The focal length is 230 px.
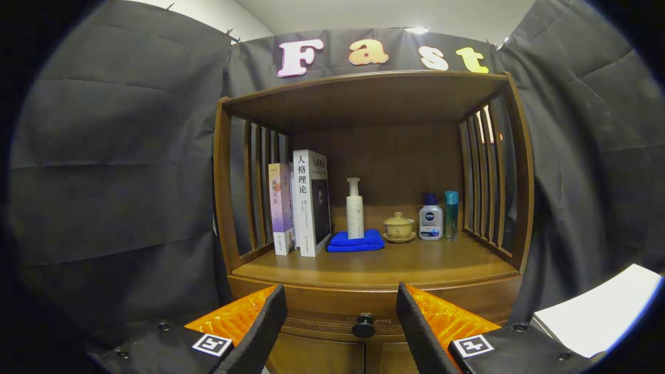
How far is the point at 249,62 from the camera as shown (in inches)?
39.70

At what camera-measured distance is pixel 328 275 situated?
11.70 inches

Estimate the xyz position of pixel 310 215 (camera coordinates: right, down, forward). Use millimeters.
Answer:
(-39, 58, 405)

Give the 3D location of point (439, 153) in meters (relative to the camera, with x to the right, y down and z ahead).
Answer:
(0.269, -0.099, 0.536)

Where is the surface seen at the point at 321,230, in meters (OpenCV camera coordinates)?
(-0.023, 0.099, 0.457)

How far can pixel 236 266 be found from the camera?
337 mm

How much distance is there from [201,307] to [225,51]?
147.9 cm

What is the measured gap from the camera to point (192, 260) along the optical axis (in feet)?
2.382

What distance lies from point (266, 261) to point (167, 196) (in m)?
0.625

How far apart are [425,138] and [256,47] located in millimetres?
1106

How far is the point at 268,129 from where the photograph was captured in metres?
0.540

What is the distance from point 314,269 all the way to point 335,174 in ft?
1.081

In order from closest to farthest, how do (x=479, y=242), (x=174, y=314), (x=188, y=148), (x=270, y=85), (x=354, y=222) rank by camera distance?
(x=479, y=242) → (x=354, y=222) → (x=174, y=314) → (x=188, y=148) → (x=270, y=85)

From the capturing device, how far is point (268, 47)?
1.031 meters

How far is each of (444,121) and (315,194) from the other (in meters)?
0.377

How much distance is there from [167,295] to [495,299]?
96.1cm

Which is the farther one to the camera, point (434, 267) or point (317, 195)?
point (317, 195)

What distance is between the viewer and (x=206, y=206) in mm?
843

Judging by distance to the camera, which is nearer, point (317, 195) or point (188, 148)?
point (317, 195)

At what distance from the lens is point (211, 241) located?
32.18 inches

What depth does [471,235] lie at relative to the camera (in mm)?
425

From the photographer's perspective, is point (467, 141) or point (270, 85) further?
point (270, 85)

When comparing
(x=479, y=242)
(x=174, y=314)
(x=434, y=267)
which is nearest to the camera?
(x=434, y=267)
